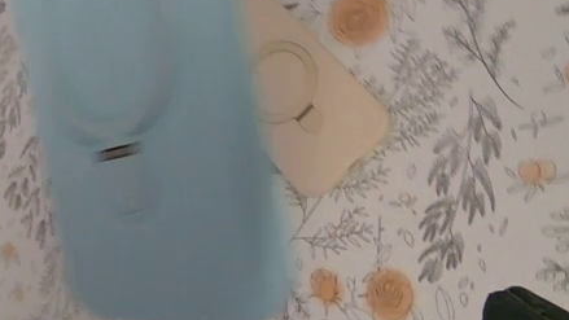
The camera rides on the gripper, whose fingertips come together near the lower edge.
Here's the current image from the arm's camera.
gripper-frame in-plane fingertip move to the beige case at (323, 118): right 6.7cm / down 8.1cm
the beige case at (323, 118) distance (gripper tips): 27.1cm
